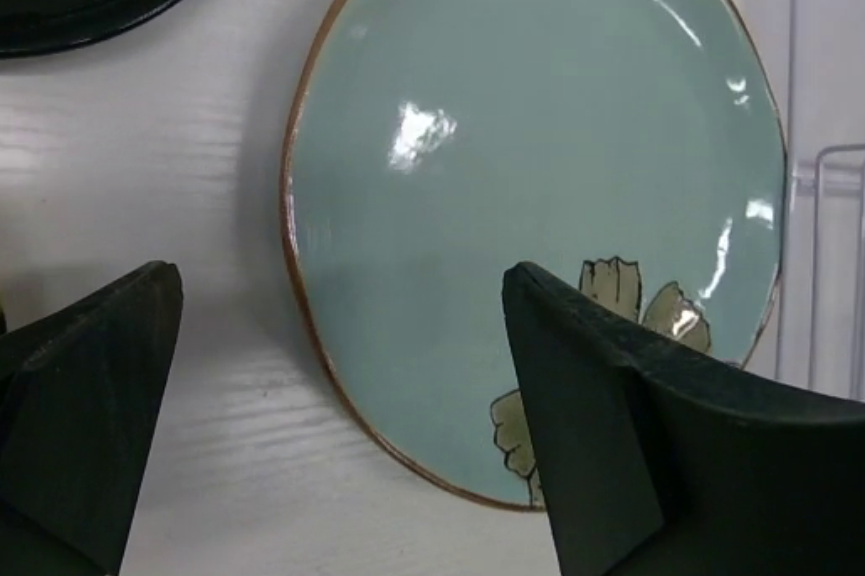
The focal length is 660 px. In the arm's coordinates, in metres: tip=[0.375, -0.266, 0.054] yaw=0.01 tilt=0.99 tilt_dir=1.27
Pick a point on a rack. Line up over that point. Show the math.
Rack: at (838, 313)
Spot straight below the gripper: (305, 270)
Offset right in the image ≈ 0.259 m
Offset up in the image ≈ -0.030 m
Image right, in the arm's axes = (cos(yaw), sin(yaw)) = (cos(0.01), sin(0.01)) = (1.000, 0.010)
Image up, in the arm's axes = (-sin(yaw), cos(yaw)) = (-0.010, 1.000)
Move = offset right × image right + offset up × image up = 0.259 × (1.000, 0.010) + (-0.030) × (-0.010, 1.000) = (0.259, -0.027) m
New position = tip + move = (0.375, -0.266) + (0.259, -0.027) = (0.634, -0.293) m
Length of the move = √(0.259² + (-0.027)²) = 0.260 m
Lined up to begin with (within 0.02 m)? 0.260 ≥ 0.02, so no
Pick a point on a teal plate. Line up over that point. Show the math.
Teal plate: at (536, 86)
Spot straight below the gripper: (305, 270)
Offset right in the image ≈ 0.088 m
Offset up in the image ≈ 0.058 m
Image right, in the arm's axes = (cos(yaw), sin(yaw)) = (cos(0.01), sin(0.01)) = (1.000, 0.010)
Image up, in the arm's axes = (-sin(yaw), cos(yaw)) = (-0.010, 1.000)
Move = offset right × image right + offset up × image up = 0.088 × (1.000, 0.010) + 0.058 × (-0.010, 1.000) = (0.087, 0.059) m
New position = tip + move = (0.375, -0.266) + (0.087, 0.059) = (0.462, -0.207) m
Length of the move = √(0.087² + 0.059²) = 0.105 m
Lined up to begin with (within 0.02 m)? 0.105 ≥ 0.02, so no
